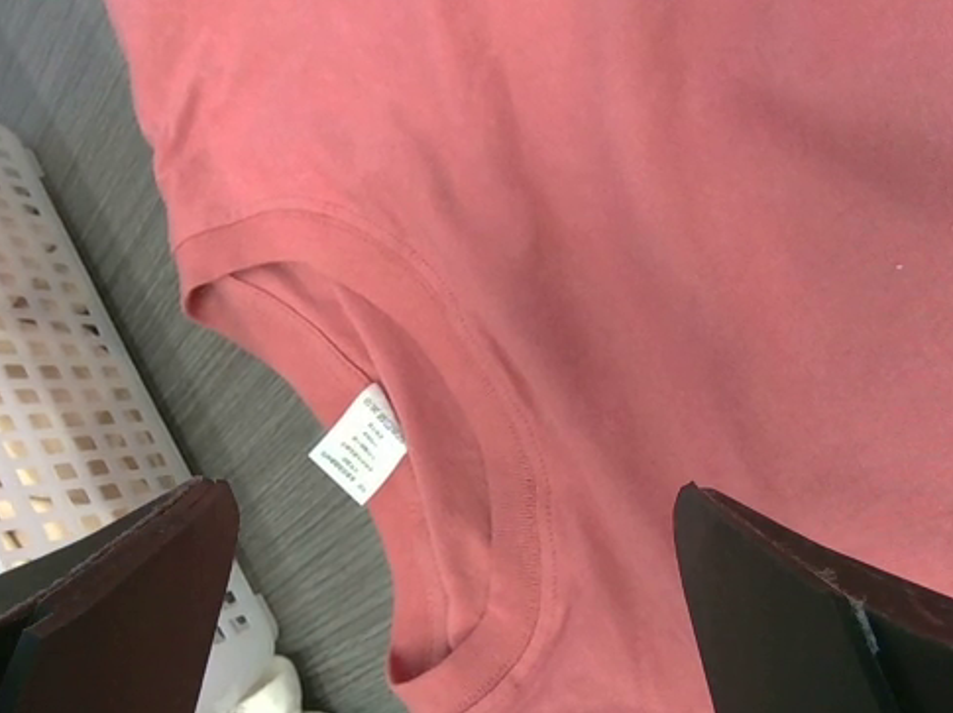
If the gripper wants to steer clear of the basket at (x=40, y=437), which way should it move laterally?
right

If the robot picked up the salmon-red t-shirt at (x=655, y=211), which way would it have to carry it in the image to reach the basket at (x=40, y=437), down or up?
down

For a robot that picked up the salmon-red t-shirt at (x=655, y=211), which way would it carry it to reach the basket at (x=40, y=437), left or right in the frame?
left

